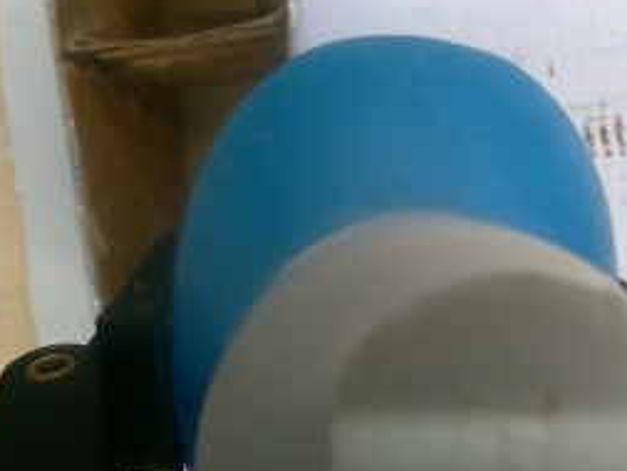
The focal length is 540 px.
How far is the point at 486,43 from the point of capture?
0.384 meters

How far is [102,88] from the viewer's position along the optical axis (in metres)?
0.262

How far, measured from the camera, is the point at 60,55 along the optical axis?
22.9cm

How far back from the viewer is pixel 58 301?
1.383ft

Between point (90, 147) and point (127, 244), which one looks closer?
point (90, 147)

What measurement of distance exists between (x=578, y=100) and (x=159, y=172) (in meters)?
0.299

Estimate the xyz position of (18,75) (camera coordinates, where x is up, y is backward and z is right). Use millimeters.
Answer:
(121, -398, -223)

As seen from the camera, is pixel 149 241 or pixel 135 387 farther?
pixel 149 241

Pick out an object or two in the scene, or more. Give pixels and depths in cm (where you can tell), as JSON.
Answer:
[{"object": "cardboard box", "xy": [172, 28]}, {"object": "blue bulb", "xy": [382, 162]}, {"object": "white sheet", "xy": [546, 3], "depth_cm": 38.0}]

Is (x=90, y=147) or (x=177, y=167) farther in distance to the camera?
(x=177, y=167)

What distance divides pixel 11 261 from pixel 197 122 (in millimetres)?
194

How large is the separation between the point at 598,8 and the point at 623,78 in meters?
0.052

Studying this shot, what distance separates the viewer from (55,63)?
0.752ft

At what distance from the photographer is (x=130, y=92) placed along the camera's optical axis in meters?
0.295

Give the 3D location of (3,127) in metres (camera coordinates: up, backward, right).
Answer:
(0.084, -0.410, -0.241)

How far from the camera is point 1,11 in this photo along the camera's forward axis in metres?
0.393

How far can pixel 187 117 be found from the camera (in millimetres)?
386

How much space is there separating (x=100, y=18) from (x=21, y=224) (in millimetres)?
231
